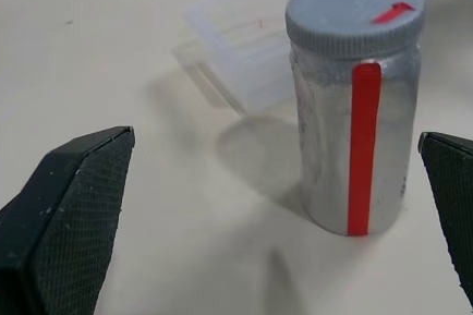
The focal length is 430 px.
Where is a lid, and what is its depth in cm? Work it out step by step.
Position in the image: (348, 16)
Edges: (286, 16), (423, 16)
Span in the image = 423 - 286 = 137 px
True span ≈ 4.8 cm
Depth = focal length * true span / span in the image = 430 * 4.8 / 137 = 15.1 cm
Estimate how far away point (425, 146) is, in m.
0.10
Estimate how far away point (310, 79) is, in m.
0.16
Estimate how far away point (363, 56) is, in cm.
14.7
